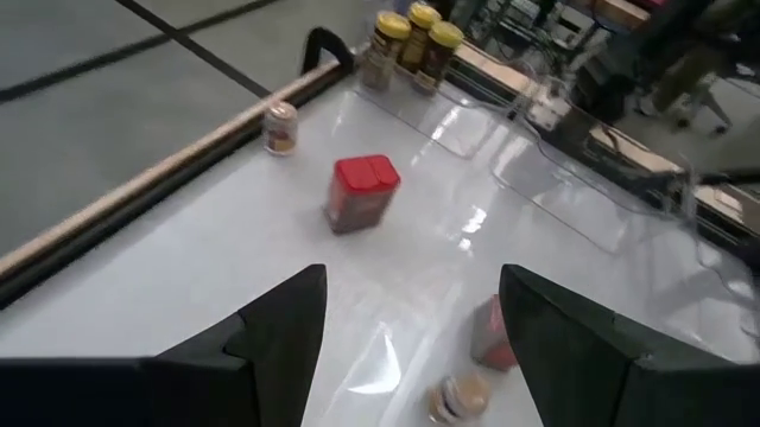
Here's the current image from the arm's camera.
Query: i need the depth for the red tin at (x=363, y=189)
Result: Estimated at 39.4 centimetres.
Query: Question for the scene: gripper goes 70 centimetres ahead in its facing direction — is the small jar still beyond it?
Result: No.
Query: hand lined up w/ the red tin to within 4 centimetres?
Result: No.
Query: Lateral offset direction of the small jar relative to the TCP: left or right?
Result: Left, judging by the image.
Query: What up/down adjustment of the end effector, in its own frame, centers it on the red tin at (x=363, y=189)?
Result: Go 5.3 centimetres down.
